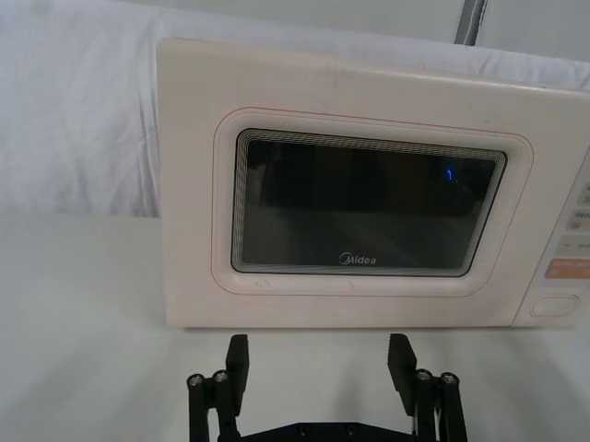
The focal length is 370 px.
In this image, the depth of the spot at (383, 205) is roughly 31.2 centimeters.
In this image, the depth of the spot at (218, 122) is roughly 25.7 centimeters.
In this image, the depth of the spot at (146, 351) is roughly 32.7 centimeters.
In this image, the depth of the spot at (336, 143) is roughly 27.9 centimeters.
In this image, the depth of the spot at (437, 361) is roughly 34.5 centimeters.
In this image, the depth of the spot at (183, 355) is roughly 32.6 centimeters.
